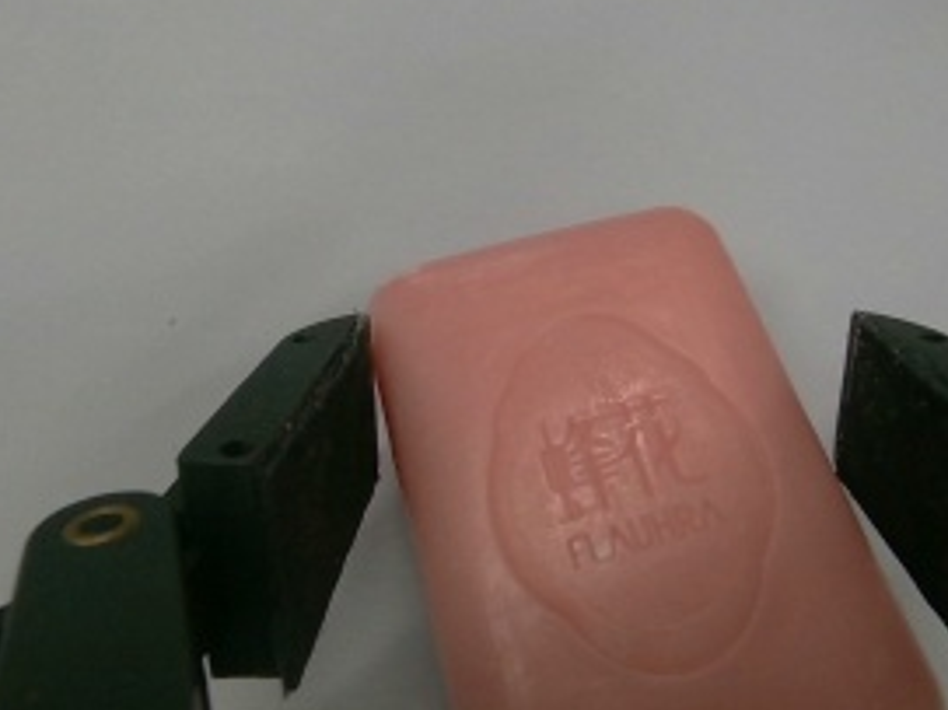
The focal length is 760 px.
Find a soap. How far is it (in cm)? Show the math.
Location: (659, 596)
Endpoints: (420, 559), (826, 466)
Apparent size = sqrt((826 - 420)^2 + (559 - 466)^2) = 417 px
Actual size: about 5.1 cm
Distance from the camera = focal length * actual size / apparent size = 760 * 5.1 / 417 = 9.3 cm
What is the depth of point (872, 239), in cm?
14.0
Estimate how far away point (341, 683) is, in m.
0.106
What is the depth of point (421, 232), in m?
0.141
